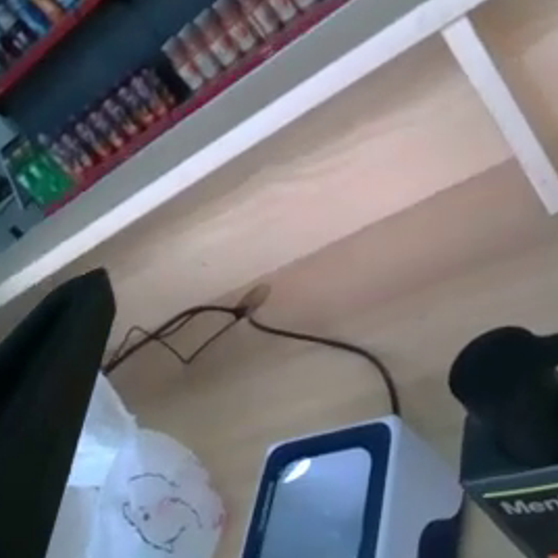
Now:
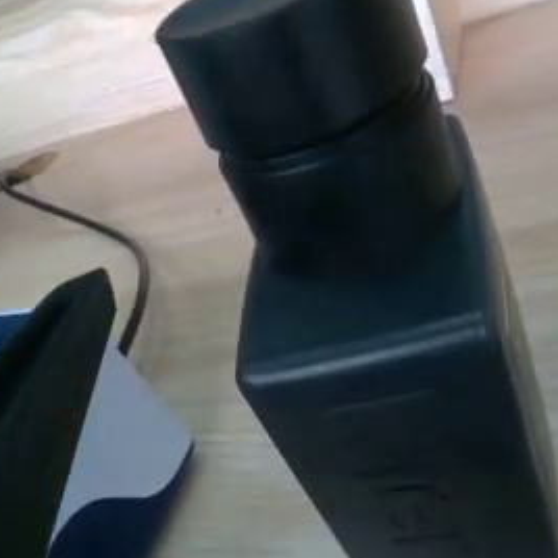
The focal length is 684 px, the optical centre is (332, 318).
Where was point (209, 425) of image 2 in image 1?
hidden
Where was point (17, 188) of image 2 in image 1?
[252, 319]
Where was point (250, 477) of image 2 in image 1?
hidden
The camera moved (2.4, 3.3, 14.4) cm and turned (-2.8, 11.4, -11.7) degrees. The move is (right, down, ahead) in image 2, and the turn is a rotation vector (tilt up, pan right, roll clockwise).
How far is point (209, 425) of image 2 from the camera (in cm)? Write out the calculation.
In image 1: hidden, so can't triangulate
Depth by eye ≈ 22.9 cm
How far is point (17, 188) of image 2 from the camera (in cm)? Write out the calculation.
In image 1: (252, 319)
Lens distortion: small
Without the rotation = (252, 319) rotated by (2.8, -11.4, 11.7) degrees = (115, 254)
Disparity in x = 115 - 17 = 98 px
Pixels from centre = 115 - 332 = -217 px
Depth = (focal length × move right - pixels from centre × move ahead) / disparity = (684 × 2.4 - (-217) × 14.4) / 98 = (1641.6 - (-3124.8)) / 98 = 4766.4 / 98 = 48.6 cm
